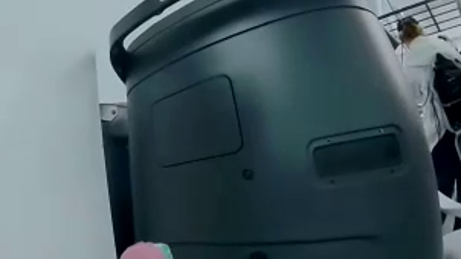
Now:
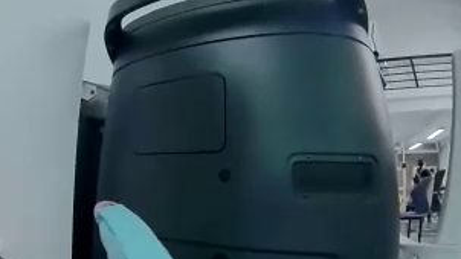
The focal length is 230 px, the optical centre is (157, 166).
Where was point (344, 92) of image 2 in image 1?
[353, 65]
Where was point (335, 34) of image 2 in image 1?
[331, 6]
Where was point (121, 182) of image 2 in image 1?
[152, 196]
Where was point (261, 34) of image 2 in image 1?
[258, 25]
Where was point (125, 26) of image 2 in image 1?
[128, 47]
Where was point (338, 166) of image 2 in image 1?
[360, 144]
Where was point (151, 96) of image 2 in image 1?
[165, 109]
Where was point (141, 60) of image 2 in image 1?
[149, 76]
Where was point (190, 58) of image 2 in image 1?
[194, 65]
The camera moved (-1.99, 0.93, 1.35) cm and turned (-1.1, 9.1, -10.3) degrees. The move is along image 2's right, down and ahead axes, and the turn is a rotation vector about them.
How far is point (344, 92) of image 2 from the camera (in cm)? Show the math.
Match in image 1: (353, 65)
Lens distortion: too large to triangulate
Depth by eye ≈ 25.9 cm
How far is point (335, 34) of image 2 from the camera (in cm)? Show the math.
Match in image 1: (331, 6)
Lens distortion: too large to triangulate
Depth by eye ≈ 26.8 cm
